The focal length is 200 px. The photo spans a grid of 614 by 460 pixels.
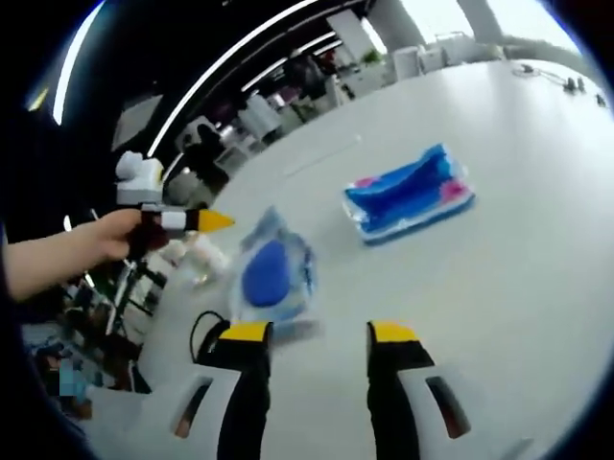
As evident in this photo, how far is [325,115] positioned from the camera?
85.9cm

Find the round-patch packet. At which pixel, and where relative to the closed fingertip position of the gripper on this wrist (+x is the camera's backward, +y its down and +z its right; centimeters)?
(271, 274), offset (-12.4, -0.3, -6.8)

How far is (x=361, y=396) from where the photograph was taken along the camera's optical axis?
0.363 feet

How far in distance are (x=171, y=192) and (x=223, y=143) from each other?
2246mm

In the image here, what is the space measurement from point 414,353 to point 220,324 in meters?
0.26

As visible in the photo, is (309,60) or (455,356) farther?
(309,60)

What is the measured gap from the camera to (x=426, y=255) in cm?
16.1

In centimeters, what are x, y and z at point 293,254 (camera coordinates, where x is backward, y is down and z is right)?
(-25.7, 2.6, -3.0)

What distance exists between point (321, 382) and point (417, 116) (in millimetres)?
491

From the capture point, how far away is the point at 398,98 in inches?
20.34

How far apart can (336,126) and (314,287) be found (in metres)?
0.58

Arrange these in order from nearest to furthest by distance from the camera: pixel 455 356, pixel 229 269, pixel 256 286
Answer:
pixel 455 356 < pixel 256 286 < pixel 229 269

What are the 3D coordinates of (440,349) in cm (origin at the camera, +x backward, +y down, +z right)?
(-10.4, 8.0, 8.6)

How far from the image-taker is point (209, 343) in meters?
0.23

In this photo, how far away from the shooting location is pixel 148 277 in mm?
601

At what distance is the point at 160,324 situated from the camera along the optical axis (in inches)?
15.75

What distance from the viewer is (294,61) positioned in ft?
6.04

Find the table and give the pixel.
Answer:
[499,287]

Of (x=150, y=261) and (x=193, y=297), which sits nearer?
(x=193, y=297)
